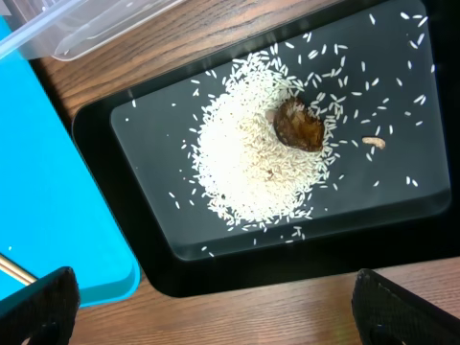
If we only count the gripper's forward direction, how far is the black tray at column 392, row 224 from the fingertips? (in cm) 14 cm along the approach axis.
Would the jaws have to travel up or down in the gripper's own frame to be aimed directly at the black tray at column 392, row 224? Go down.
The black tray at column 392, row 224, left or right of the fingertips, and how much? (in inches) 6 in to the right.
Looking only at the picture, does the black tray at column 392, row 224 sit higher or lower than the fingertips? In the picture, the black tray at column 392, row 224 appears higher than the fingertips.
